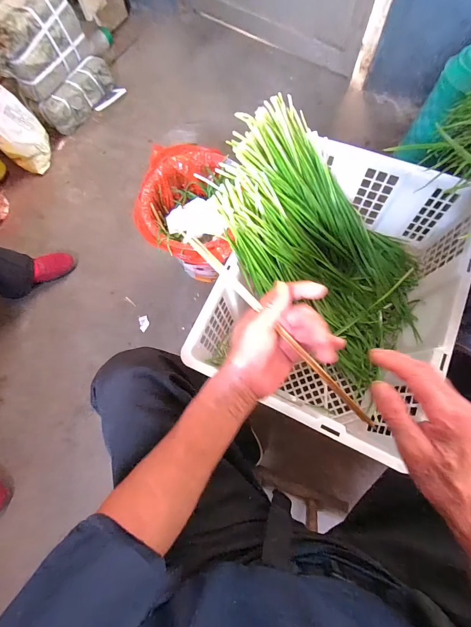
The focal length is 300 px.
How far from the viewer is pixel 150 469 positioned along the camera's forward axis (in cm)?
30.9

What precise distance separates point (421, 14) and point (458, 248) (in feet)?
2.703

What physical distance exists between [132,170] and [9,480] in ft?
3.187

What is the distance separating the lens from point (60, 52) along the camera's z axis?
979mm

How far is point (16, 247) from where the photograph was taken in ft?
2.937

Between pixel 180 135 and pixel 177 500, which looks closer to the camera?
pixel 177 500

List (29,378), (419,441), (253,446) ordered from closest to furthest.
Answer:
(419,441)
(253,446)
(29,378)

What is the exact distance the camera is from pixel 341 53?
1.078m

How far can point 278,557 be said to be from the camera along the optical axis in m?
0.316

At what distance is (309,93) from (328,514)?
130.9 cm

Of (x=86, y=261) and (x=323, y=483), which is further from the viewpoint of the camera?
(x=86, y=261)

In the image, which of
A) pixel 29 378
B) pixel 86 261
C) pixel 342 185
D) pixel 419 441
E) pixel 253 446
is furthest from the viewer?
pixel 86 261

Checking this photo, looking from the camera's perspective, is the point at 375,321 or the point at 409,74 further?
the point at 409,74

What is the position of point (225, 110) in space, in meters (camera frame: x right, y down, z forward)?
(-0.037, -0.740, 1.080)

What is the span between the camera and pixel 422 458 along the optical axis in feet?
0.790

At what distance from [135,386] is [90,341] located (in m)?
0.534

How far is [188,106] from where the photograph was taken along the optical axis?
1.081m

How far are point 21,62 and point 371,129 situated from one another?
3.709 feet

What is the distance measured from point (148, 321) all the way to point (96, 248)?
29.9cm

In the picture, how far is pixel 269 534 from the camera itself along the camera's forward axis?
1.115 feet

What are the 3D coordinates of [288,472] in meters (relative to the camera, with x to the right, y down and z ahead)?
(0.135, 0.406, 0.756)

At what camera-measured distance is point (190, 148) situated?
0.730 m

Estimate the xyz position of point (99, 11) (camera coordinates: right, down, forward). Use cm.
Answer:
(-48.5, -108.2, 106.0)
